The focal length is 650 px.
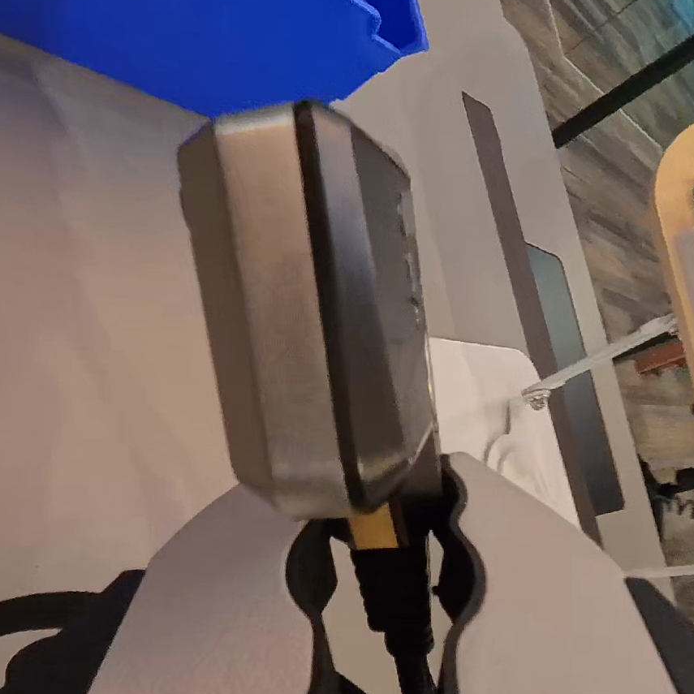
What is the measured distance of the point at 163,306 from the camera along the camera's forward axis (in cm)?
31.2

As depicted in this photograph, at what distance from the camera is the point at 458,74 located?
2.111 ft

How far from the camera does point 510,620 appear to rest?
77mm

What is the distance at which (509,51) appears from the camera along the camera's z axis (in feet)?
2.493

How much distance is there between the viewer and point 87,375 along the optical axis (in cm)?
27.0

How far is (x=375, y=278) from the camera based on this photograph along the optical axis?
6.9 cm

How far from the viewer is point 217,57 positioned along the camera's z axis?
0.339 metres
